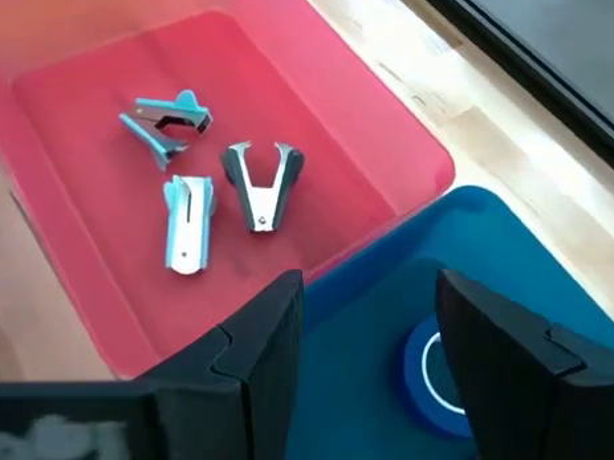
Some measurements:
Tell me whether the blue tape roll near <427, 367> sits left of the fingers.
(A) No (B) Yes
(A)
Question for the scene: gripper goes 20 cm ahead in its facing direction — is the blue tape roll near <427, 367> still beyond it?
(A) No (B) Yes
(A)
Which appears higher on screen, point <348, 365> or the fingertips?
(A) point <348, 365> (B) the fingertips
(B)
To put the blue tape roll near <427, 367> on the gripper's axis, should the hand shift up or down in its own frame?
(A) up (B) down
(B)
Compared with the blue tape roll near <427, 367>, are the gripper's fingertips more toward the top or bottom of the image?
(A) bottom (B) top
(B)
